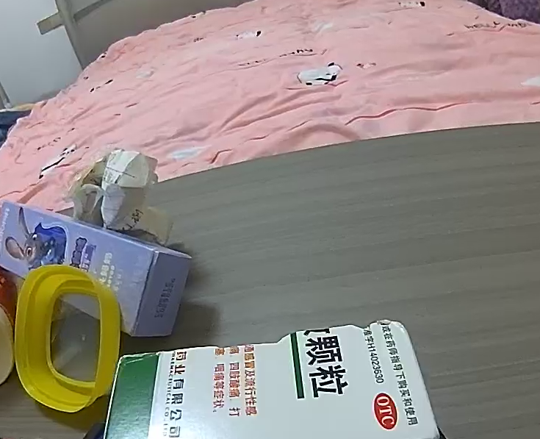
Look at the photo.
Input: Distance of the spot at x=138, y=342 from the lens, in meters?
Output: About 0.228 m
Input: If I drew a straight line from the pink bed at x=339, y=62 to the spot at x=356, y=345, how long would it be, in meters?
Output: About 0.860 m
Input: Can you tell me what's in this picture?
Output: A wood-grain tabletop holds a white and green medicine box, a purple box with a cartoon character, a yellow-rimmed plastic item and some crumpled packaging, with a bed covered in pink bedding behind it.
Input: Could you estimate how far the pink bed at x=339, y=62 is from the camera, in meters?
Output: About 0.884 m
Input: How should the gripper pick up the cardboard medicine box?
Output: Gently by its sides, without crushing it.
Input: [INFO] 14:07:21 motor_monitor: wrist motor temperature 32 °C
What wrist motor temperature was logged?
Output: The log gives a wrist motor temperature of 32 °C.
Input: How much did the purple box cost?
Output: I can't tell its price from the photo.
